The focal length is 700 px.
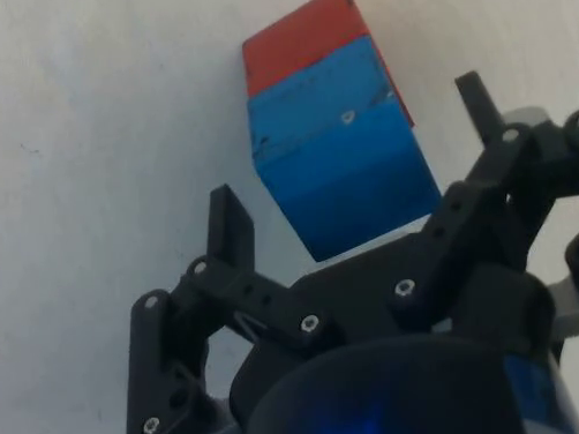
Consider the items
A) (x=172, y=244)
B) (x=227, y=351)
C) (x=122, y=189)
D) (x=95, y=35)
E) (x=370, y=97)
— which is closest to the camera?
(x=370, y=97)

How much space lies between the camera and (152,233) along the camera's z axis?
36.2cm

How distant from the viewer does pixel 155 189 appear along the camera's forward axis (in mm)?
346

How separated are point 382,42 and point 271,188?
0.116m

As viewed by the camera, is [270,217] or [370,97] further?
[270,217]

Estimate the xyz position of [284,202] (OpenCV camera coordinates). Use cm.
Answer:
(-0.2, -0.5, 23.4)

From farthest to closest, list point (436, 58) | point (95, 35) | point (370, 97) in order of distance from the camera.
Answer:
point (436, 58) > point (95, 35) > point (370, 97)

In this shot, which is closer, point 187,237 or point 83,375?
point 187,237

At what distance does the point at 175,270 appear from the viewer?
1.243 feet

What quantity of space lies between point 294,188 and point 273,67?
6.3cm

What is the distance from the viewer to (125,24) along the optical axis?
296mm

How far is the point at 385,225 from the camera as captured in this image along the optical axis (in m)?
0.243

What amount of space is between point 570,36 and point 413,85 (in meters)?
0.071

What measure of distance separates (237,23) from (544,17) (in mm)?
134

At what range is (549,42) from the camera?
322mm

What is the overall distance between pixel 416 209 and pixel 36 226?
0.672 feet

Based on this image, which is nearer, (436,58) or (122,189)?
(436,58)

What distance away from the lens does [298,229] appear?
0.242m

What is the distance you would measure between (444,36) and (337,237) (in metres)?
0.122

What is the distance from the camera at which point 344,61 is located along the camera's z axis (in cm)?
24.7

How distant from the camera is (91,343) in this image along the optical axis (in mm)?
406

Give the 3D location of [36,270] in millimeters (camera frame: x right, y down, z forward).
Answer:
(-135, 29, 370)

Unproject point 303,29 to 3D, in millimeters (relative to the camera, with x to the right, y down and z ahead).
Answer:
(6, -74, 282)
